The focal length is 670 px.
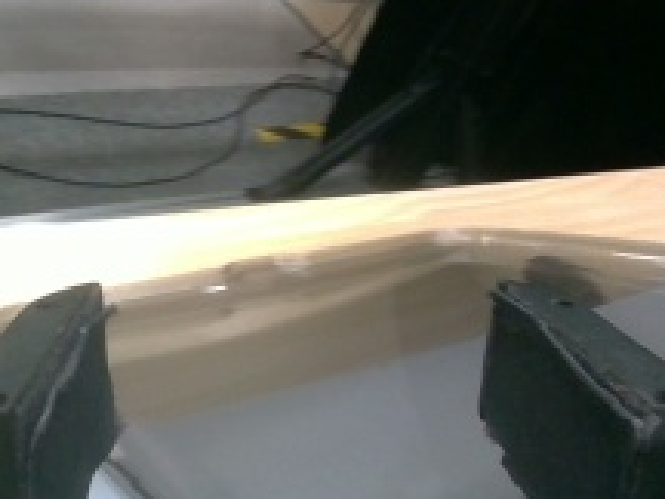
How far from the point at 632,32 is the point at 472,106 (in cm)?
29.2

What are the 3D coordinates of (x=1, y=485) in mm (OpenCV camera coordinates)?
(-33, 24, 62)

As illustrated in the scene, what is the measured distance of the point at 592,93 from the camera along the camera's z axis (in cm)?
135.8

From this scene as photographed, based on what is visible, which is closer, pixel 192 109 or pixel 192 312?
pixel 192 312

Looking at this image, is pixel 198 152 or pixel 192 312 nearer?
pixel 192 312

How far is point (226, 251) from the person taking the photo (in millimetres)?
274

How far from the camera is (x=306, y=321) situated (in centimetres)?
25.5

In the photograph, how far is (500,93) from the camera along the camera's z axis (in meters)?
1.45

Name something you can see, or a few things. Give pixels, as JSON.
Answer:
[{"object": "lid", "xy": [349, 460]}]

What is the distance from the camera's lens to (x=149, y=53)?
1.62 meters

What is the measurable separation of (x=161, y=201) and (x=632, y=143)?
2.885 feet

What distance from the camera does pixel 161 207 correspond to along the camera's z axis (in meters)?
1.26

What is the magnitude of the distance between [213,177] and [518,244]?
1.10m

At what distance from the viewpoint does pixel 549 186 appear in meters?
0.43

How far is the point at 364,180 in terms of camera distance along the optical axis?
1.51m

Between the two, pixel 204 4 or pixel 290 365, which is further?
pixel 204 4

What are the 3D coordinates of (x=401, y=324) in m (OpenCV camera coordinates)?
(0.026, 0.030, 0.270)

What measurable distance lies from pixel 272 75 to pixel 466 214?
1.50 metres
